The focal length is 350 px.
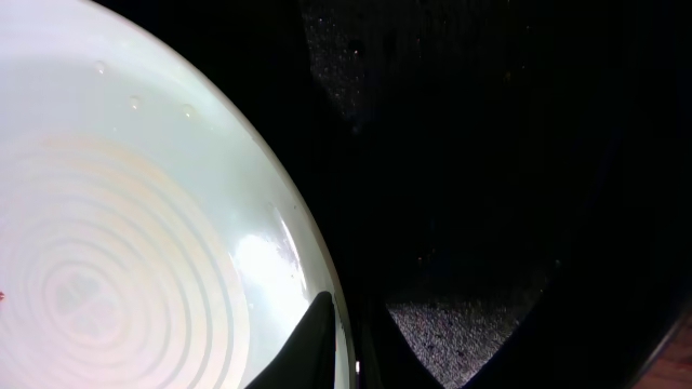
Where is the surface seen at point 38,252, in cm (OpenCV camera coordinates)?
(-10.5, 2.0, 11.9)

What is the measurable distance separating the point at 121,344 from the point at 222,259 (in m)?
0.06

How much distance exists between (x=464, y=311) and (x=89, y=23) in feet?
0.43

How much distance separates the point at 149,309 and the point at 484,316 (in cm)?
10.6

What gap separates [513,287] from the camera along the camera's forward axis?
93 millimetres

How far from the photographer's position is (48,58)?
10.1 cm

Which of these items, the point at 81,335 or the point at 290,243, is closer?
the point at 290,243

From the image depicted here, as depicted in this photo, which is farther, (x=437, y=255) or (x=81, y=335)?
(x=81, y=335)

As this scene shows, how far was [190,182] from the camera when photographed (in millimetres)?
102

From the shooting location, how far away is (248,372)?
0.378 feet

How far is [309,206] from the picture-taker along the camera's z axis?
3.85 inches

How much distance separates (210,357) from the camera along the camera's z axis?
117mm

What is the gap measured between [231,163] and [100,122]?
0.04 meters

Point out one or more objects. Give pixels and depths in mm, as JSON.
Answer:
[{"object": "plate", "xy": [131, 238], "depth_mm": 111}]

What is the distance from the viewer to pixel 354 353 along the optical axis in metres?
0.09

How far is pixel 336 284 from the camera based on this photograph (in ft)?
0.31

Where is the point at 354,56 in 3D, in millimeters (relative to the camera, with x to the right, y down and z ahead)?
(3, -33, 85)
